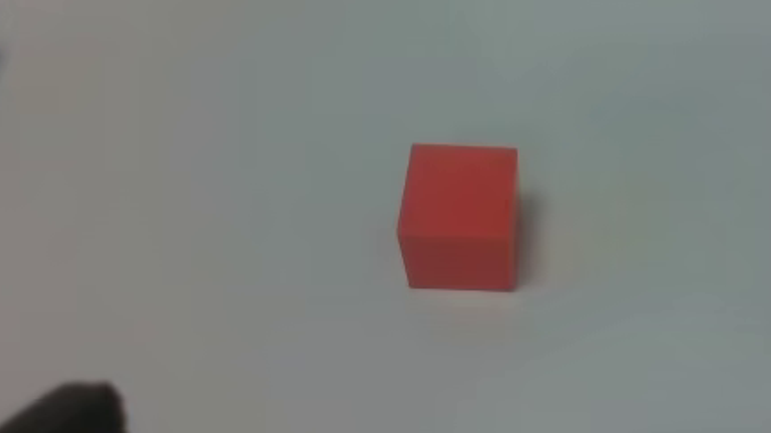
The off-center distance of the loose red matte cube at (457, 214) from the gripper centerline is 0.023 meters to the left.
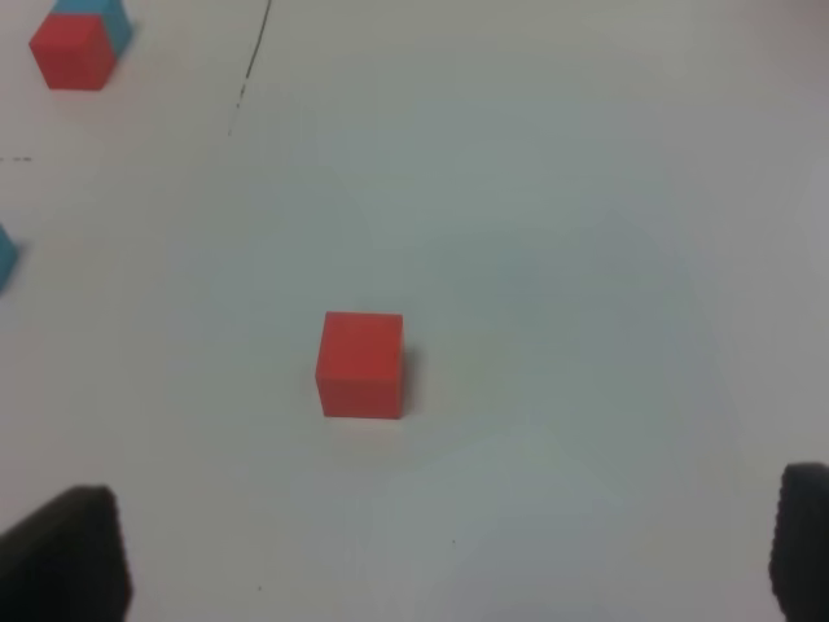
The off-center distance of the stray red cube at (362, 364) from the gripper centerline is 0.022 meters to the left.
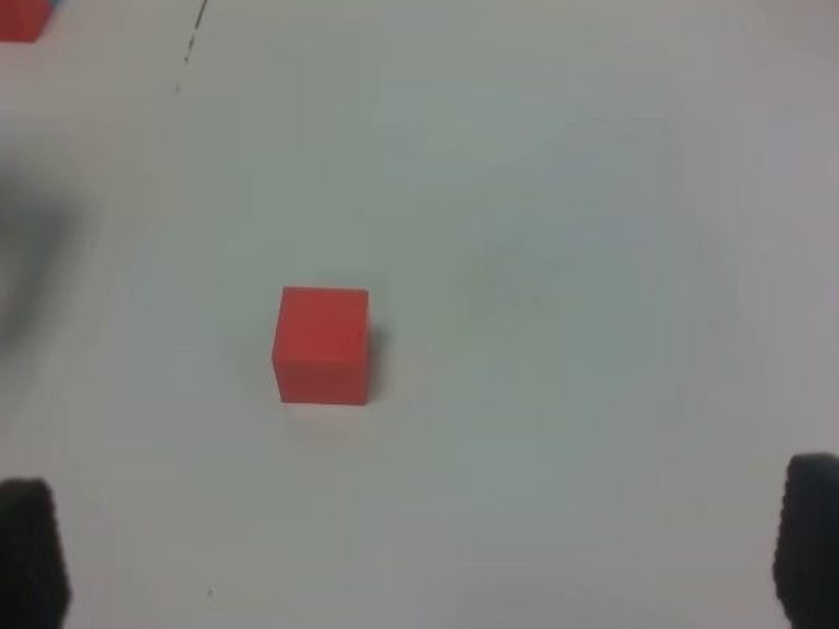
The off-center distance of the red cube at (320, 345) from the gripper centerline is 0.023 meters to the left.
